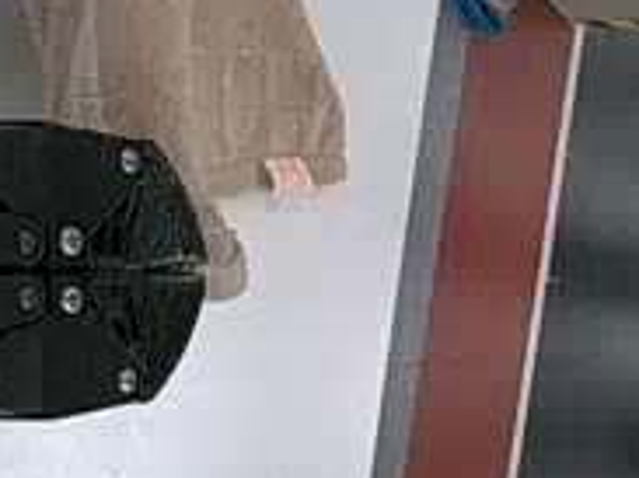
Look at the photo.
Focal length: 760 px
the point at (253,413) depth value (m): 0.44
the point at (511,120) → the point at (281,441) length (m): 2.27
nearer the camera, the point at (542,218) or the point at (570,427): point at (542,218)
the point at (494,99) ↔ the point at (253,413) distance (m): 2.17
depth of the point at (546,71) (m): 2.76
